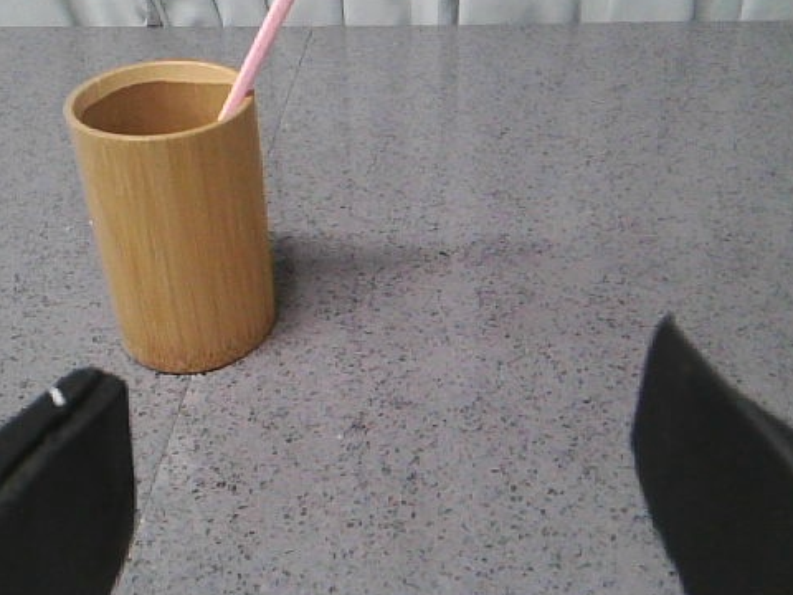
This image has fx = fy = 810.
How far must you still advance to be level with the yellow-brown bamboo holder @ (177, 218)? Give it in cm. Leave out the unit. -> 22.5
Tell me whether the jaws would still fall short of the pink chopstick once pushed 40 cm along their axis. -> no
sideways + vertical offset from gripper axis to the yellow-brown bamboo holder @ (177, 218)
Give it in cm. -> 8.4 left; 6.0 down
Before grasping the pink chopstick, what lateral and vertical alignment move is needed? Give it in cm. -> 4.0 left; 2.3 up
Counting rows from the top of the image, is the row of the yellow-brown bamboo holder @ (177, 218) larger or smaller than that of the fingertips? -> smaller
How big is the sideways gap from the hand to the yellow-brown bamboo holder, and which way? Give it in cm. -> 8.4 left
